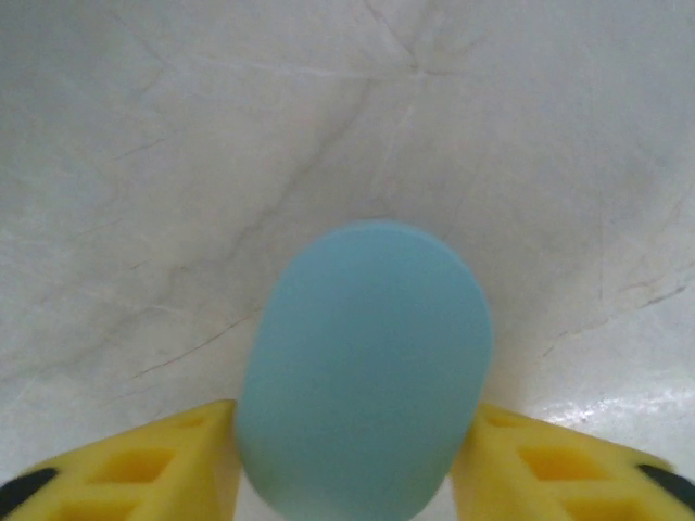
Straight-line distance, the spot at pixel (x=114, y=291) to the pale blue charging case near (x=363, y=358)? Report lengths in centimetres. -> approximately 6.6 centimetres
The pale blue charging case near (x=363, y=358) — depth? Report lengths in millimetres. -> approximately 71 millimetres
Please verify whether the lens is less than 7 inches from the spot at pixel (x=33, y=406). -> yes
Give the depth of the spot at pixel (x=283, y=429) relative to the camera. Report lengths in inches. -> approximately 2.9 inches
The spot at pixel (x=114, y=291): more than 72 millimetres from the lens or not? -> yes
